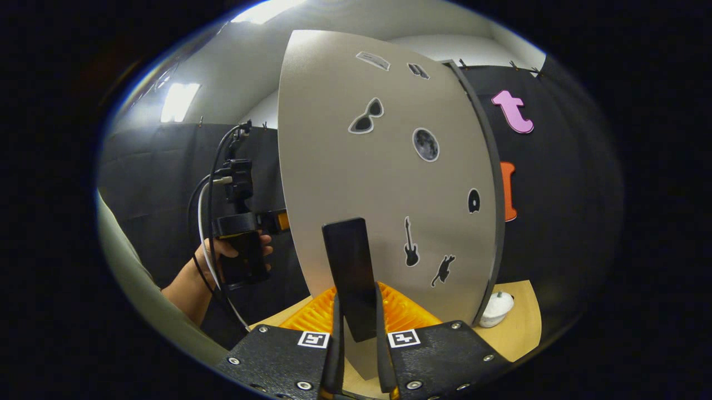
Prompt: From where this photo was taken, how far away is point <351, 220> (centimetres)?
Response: Seen from the camera, point <351, 220> lies at a depth of 13.3 cm.

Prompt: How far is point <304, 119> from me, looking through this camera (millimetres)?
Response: From the viewpoint of this photo, point <304, 119> is 144 mm away.

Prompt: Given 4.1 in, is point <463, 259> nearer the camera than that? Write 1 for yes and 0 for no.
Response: 0

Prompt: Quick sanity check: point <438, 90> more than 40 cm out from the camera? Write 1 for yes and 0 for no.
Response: 0

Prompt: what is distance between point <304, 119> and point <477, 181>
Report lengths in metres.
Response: The distance of point <304, 119> from point <477, 181> is about 0.235 m.

